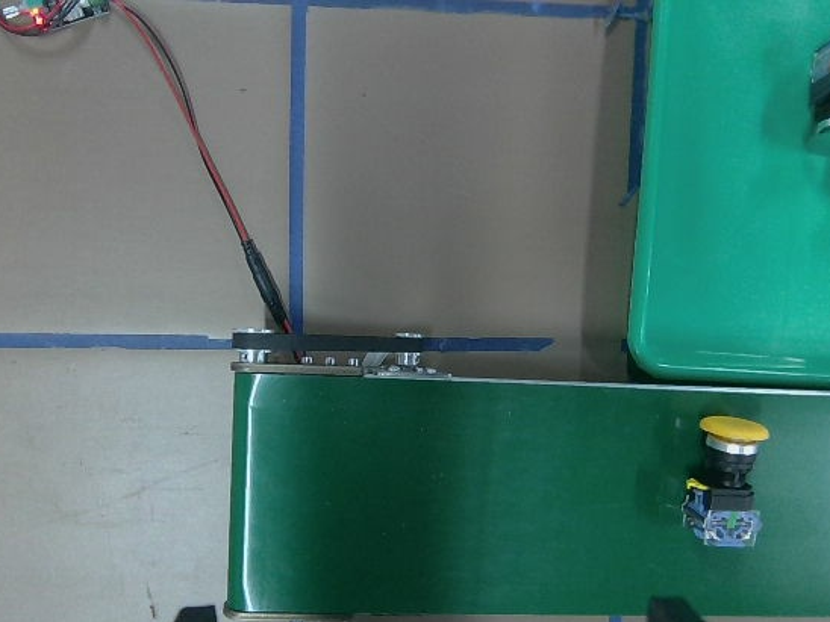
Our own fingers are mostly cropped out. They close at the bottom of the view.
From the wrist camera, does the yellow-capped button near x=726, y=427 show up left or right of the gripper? Right
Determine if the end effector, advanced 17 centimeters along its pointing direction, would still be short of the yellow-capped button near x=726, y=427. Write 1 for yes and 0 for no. 1
